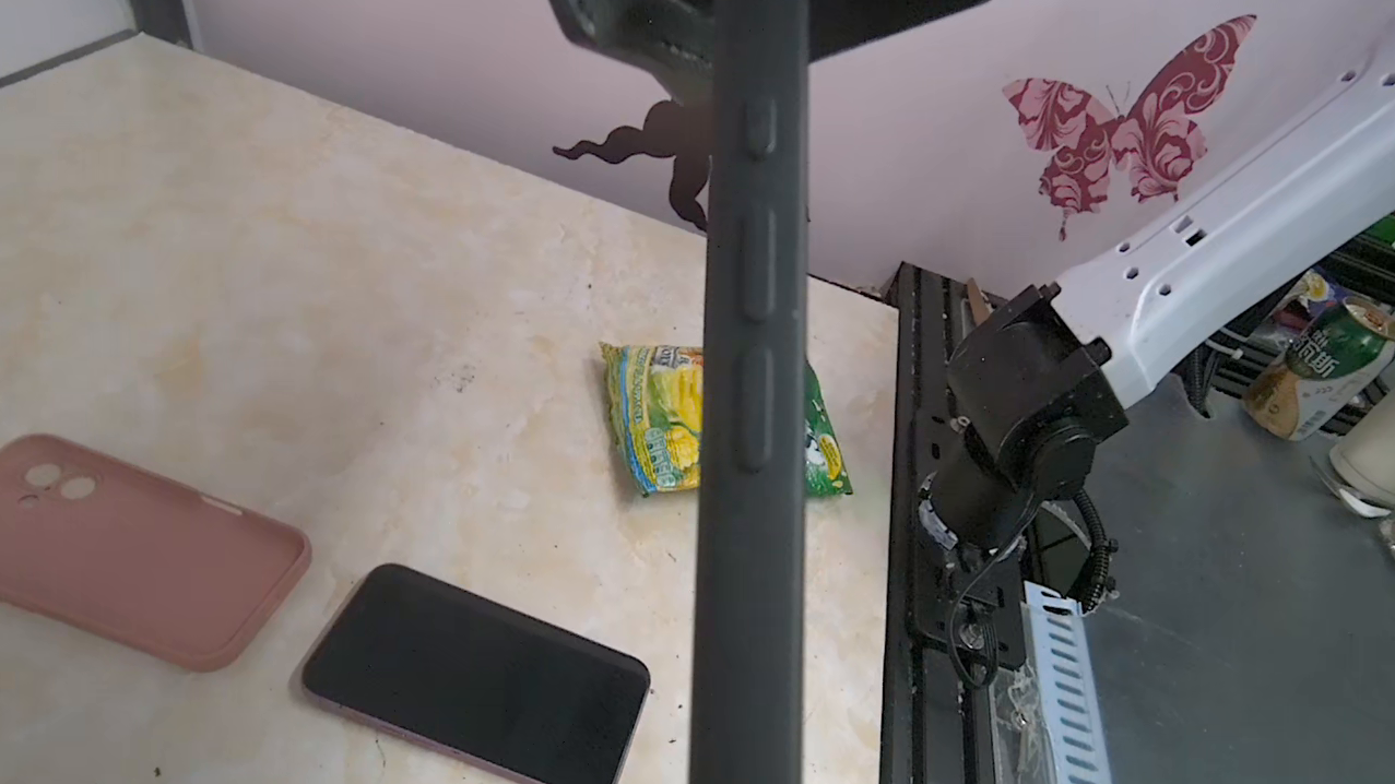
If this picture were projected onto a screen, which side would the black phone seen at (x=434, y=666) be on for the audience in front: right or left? Left
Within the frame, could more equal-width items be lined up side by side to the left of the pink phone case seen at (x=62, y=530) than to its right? No
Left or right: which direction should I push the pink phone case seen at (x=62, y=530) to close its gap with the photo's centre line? Right
